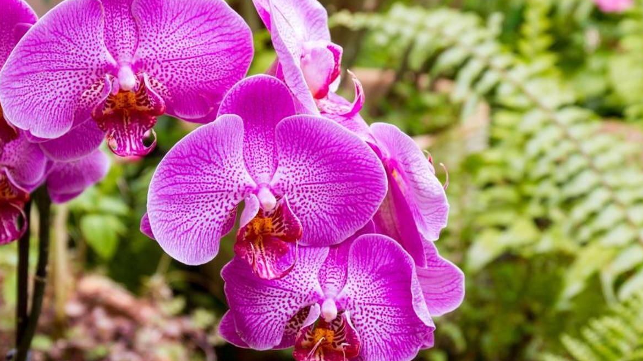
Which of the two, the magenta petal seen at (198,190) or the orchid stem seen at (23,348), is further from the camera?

The orchid stem is more distant.

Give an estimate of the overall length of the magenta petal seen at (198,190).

Around 58 millimetres long.

